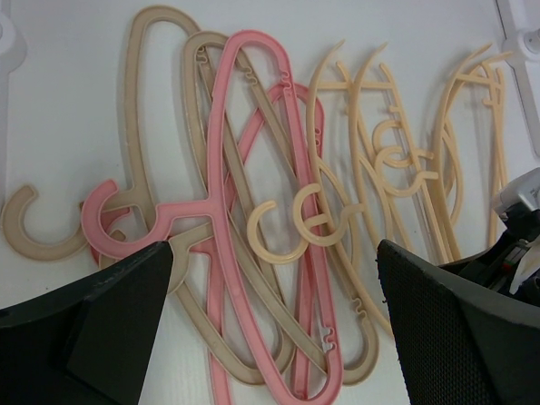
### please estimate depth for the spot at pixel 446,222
441 mm.

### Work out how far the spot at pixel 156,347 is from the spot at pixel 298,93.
315 mm.

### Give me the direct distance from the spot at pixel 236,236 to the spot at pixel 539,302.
253 mm.

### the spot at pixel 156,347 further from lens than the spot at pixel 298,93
No.

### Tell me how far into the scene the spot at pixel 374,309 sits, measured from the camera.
386 mm.

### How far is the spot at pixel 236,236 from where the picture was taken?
360 mm.

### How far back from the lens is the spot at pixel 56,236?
326 mm.

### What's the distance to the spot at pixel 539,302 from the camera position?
247 mm.

